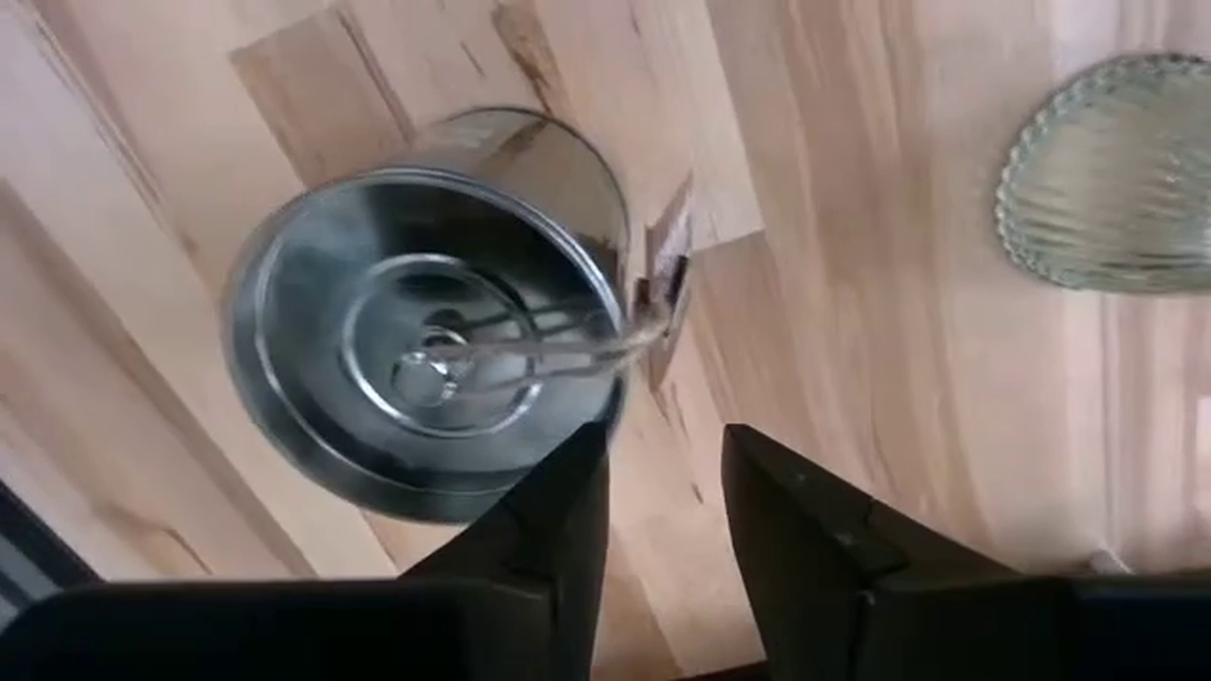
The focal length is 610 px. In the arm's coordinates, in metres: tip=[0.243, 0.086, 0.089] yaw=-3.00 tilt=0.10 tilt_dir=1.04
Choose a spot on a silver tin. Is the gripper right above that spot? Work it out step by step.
Silver tin: at (426, 369)
Going straight down, the gripper lands at: (669, 269)
Error right in the image ≈ -0.049 m
Error up in the image ≈ 0.007 m, after correcting for the viewing angle (in raw pixels, the point is below the landing spot)
Image right, in the arm's axes = (cos(yaw), sin(yaw)) = (cos(-3.00), sin(-3.00)) = (-0.990, -0.141)
Image up, in the arm's axes = (-sin(yaw), cos(yaw)) = (0.141, -0.990)
Move = error right × image right + error up × image up = -0.049 × (-0.990, -0.141) + 0.007 × (0.141, -0.990) = (0.049, 0.000) m
New position = tip + move = (0.243, 0.086) + (0.049, 0.000) = (0.292, 0.086) m
Distance to move = √(0.049² + 0.000²) = 0.049 m
Lined up (within 0.02 m)? 0.049 ≥ 0.02, so no
